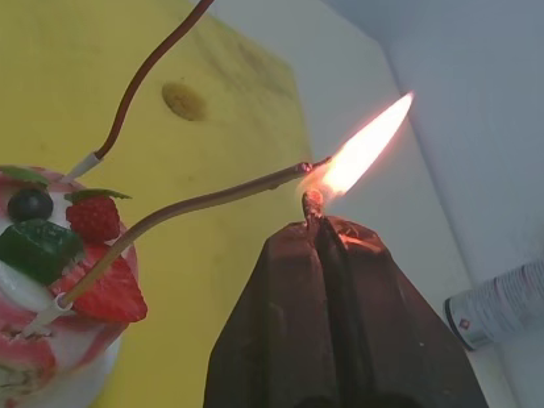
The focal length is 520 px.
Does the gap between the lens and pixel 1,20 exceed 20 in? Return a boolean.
false

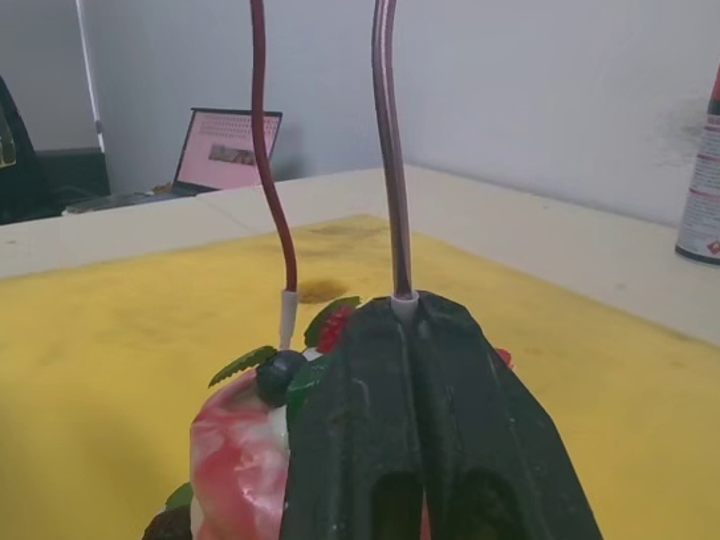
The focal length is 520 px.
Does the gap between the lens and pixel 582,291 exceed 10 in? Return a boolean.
true

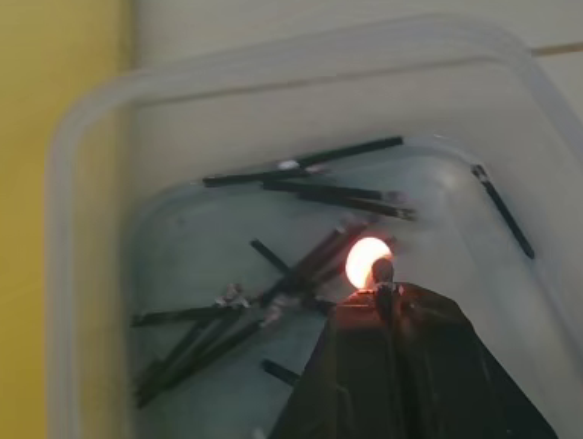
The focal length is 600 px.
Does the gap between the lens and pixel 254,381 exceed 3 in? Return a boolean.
true

